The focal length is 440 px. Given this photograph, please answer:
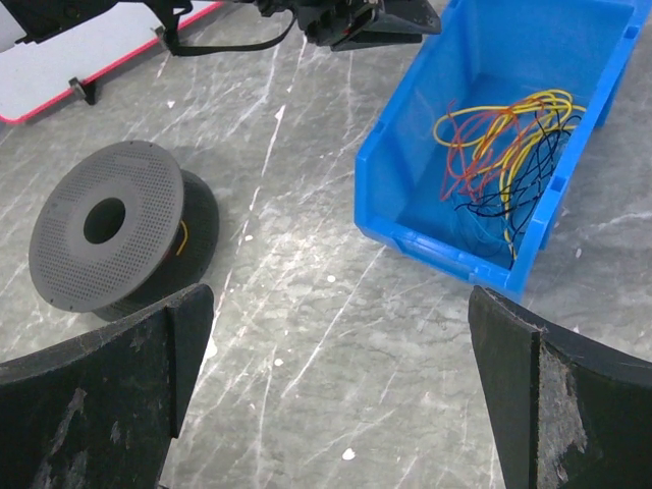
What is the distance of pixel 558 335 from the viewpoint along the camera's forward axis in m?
0.09

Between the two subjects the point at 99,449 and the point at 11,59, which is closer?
the point at 99,449

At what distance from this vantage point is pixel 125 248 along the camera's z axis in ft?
1.52

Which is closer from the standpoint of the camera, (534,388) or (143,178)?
(534,388)

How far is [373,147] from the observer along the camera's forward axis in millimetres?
347

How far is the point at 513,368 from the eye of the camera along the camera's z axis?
0.10 m

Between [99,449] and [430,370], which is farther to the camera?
[430,370]

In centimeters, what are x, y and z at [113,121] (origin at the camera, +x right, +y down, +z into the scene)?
(-30.3, -17.6, 65.2)

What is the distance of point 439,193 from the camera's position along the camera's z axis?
1.421ft

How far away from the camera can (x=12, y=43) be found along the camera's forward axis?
229mm

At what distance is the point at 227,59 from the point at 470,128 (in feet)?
1.17

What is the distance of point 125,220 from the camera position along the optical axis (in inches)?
18.78

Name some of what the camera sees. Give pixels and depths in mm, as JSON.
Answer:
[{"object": "spool", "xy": [106, 225], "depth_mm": 518}]

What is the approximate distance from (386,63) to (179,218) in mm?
295

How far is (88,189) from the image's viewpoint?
51.5 centimetres

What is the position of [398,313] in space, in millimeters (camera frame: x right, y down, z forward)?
(68, 64, 406)

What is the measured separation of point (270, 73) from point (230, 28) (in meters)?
0.12

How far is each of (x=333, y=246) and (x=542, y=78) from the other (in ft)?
0.87
